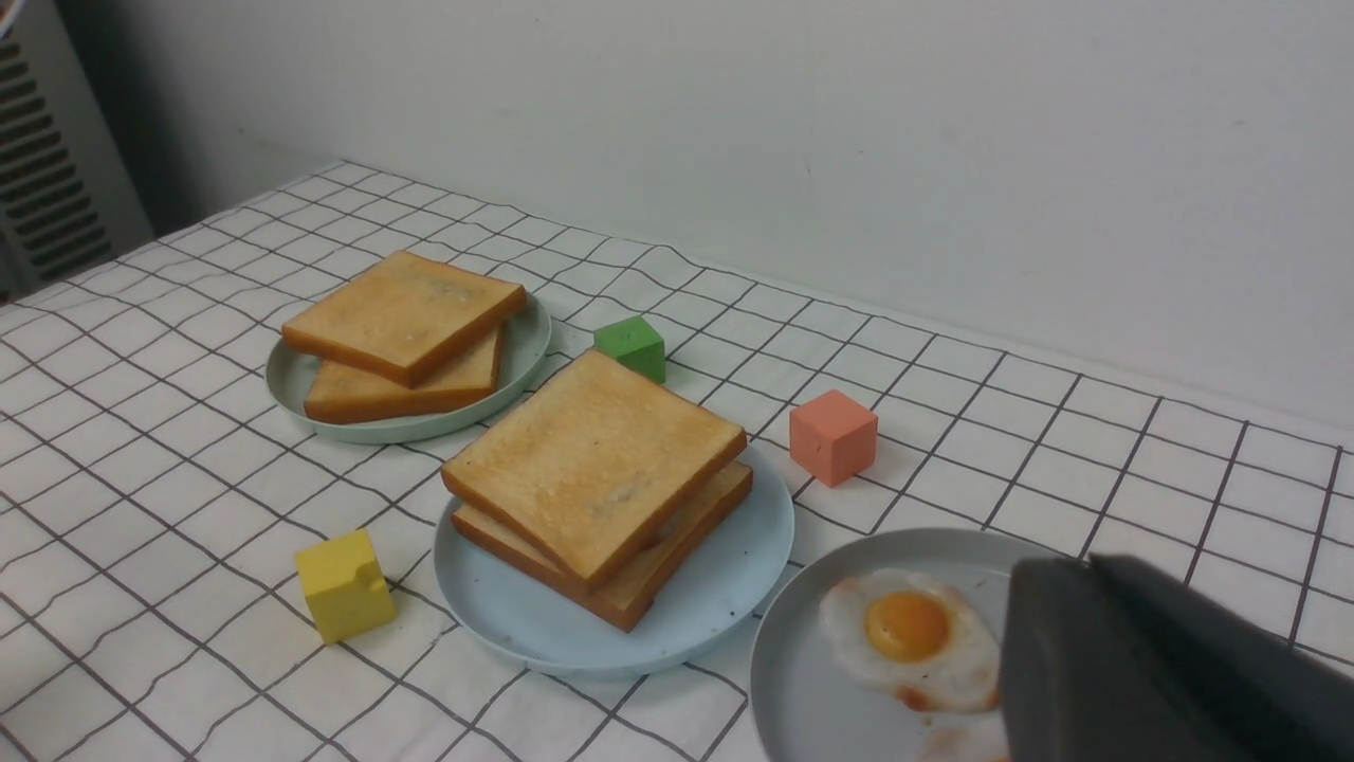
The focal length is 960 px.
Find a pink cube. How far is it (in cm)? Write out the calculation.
Pixel: (834, 424)
Edges: (795, 408), (870, 464)
Span in pixels = √((870 − 795)² + (464 − 408)²) = 94 px
Actual span ≈ 5.3 cm
Distance = focal length × actual span ÷ span in pixels = 960 × 5.3 ÷ 94 = 54.1 cm
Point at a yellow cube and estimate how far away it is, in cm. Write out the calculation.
Pixel: (350, 601)
Edges: (327, 541), (361, 632)
Span in pixels = √((361 − 327)² + (632 − 541)²) = 97 px
Actual span ≈ 4.8 cm
Distance = focal length × actual span ÷ span in pixels = 960 × 4.8 ÷ 97 = 47.5 cm
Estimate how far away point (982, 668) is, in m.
0.426
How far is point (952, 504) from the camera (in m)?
0.527
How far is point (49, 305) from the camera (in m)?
0.764
